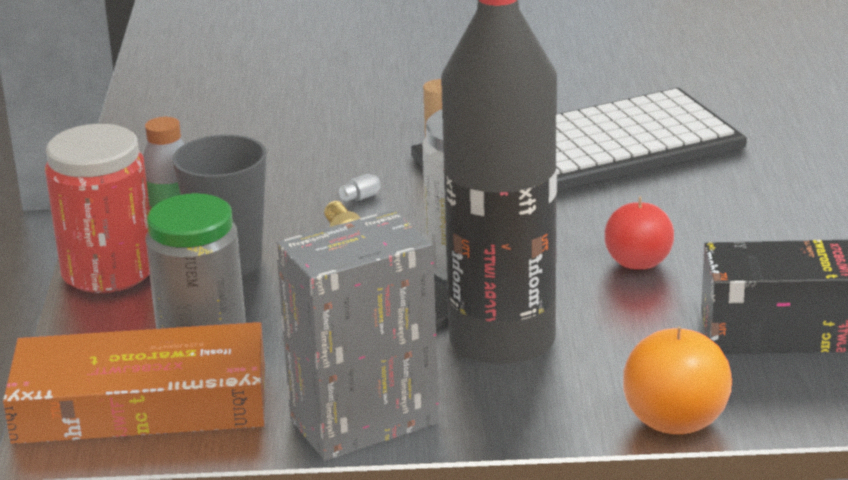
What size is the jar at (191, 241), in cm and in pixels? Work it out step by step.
Real size ≈ 10.7 cm
Edges: (187, 194), (199, 325)
Apparent size = √((199 − 187)² + (325 − 194)²) = 132 px
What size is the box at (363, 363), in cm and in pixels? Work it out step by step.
Real size ≈ 17.0 cm
Edges: (352, 221), (370, 445)
Apparent size = √((370 − 352)² + (445 − 221)²) = 225 px
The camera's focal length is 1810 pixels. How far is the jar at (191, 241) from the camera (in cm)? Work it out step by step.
Distance = focal length × real size / apparent size = 1810 × 10.7 / 132 = 146.7 cm
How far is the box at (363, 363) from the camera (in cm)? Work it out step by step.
Distance = focal length × real size / apparent size = 1810 × 17.0 / 225 = 136.8 cm
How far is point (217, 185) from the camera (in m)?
1.52
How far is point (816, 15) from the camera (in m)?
2.05
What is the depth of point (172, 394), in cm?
136.1
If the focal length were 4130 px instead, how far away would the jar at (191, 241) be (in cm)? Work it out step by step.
Distance = focal length × real size / apparent size = 4130 × 10.7 / 132 = 334.8 cm
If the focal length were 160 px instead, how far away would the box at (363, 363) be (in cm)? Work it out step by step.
Distance = focal length × real size / apparent size = 160 × 17.0 / 225 = 12.1 cm
